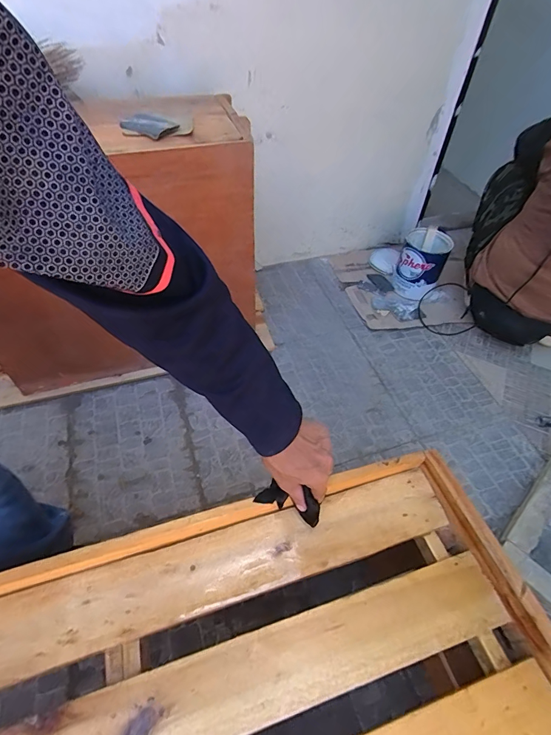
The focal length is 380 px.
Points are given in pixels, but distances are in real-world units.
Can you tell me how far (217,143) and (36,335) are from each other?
585 mm

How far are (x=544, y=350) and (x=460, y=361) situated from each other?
28.9cm

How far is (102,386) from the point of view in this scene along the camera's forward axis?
111.7 cm

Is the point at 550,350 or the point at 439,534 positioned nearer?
the point at 439,534

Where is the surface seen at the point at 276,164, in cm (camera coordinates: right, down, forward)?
(0.3, -76.6, 143.4)

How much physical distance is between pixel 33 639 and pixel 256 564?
263 mm

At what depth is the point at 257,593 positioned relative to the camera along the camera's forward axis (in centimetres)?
48.1

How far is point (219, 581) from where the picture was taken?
0.479m

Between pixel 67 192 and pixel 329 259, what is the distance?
1.395 meters

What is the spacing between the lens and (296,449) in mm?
448

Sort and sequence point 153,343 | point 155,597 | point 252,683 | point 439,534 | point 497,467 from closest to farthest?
point 153,343 → point 252,683 → point 155,597 → point 439,534 → point 497,467

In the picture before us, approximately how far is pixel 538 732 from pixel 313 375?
2.821ft

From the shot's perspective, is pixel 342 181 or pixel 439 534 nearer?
pixel 439 534

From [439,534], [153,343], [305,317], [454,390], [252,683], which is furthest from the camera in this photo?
[305,317]

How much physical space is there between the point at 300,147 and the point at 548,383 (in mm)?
1164

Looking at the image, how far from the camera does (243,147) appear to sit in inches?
29.65

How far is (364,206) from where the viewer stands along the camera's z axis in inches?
58.45

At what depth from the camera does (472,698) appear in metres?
0.410

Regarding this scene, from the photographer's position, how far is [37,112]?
187 mm

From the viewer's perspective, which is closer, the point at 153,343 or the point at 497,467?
the point at 153,343

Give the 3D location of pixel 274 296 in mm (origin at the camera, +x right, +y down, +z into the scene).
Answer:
(-3, -260, 1398)

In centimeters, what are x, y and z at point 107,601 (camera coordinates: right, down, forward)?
(-20.2, 28.0, 45.6)

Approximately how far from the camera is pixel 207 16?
3.826 feet
